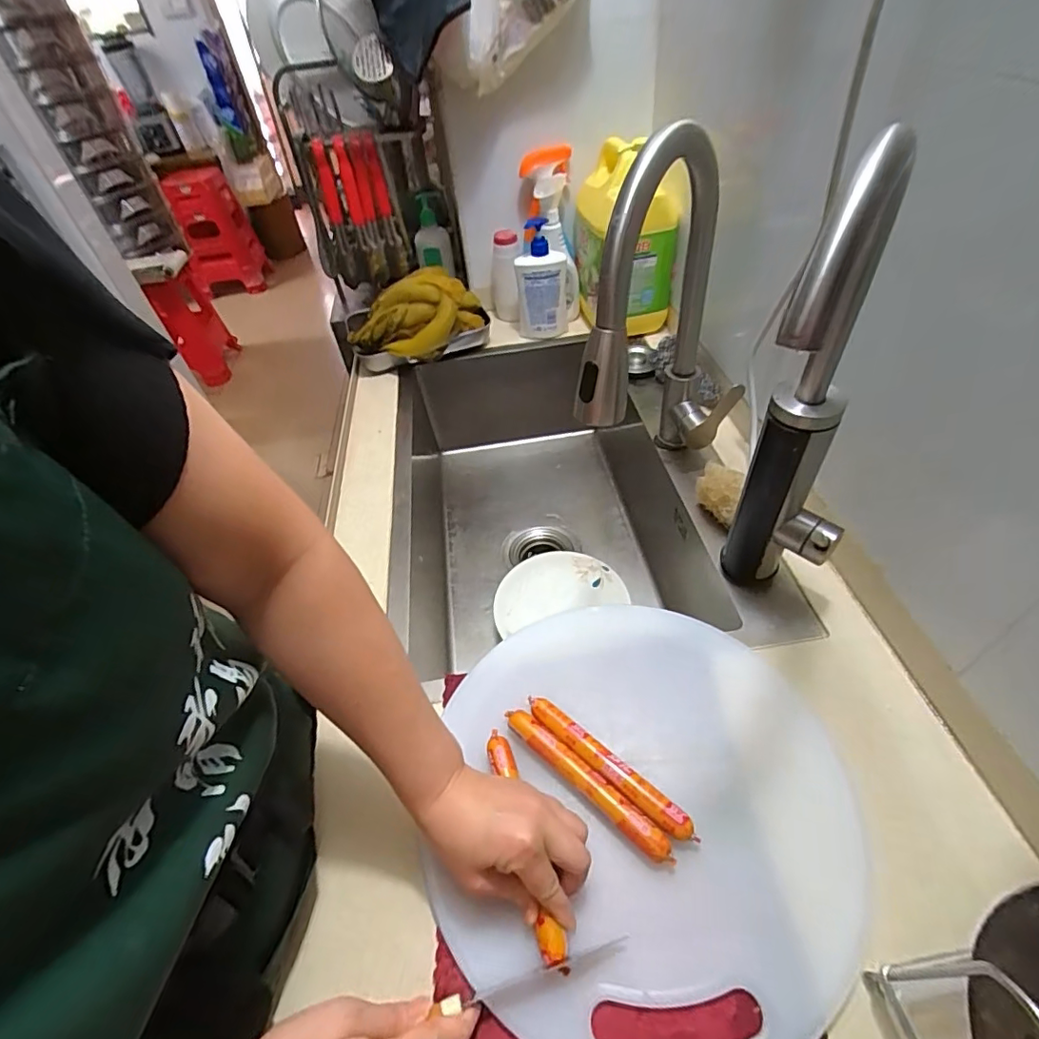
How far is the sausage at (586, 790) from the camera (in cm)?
44.1
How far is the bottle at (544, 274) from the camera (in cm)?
94.8
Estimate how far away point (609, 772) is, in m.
0.437
